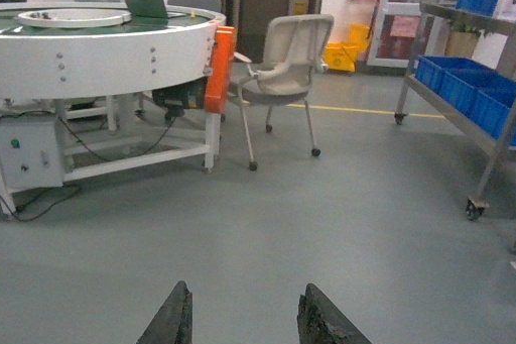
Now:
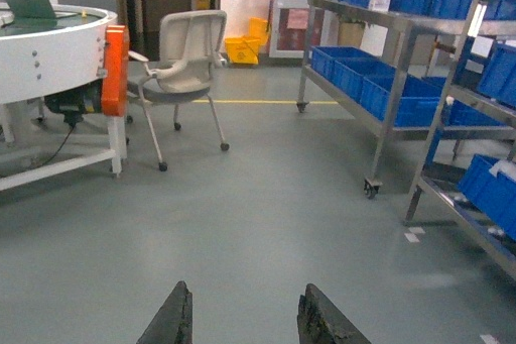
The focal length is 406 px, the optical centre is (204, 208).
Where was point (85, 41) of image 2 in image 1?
[196, 40]
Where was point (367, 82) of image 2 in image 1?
[482, 96]
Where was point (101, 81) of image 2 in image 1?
[206, 78]
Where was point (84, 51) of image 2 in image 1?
[194, 50]
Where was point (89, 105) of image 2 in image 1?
[192, 101]
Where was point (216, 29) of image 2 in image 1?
[321, 34]
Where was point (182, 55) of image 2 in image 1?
[286, 58]
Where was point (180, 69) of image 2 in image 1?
[282, 71]
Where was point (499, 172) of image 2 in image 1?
out of view
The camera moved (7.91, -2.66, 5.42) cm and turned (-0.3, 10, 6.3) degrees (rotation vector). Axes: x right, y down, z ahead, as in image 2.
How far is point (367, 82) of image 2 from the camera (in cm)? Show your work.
Same point in image 1: (482, 96)
Lens distortion: small
Without the rotation = (482, 96) rotated by (0.3, -10, -6.3) degrees = (376, 81)
Shift in x = 376 - 367 = 9 px, too small to triangulate
Depth ≈ 226.1 cm
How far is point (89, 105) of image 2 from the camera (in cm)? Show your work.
Same point in image 1: (192, 101)
Lens distortion: small
Without the rotation = (192, 101) rotated by (0.3, -10, -6.3) degrees = (108, 102)
Shift in x = 108 - 89 = 19 px
Pixels from centre = 108 - 204 = -96 px
Depth = (focal length * move right - pixels from centre * move ahead) / shift = (406 * 7.91 - (-96) * 5.42) / 19 = (3211.46 - (-520.32)) / 19 = 3731.78 / 19 = 196.4 cm
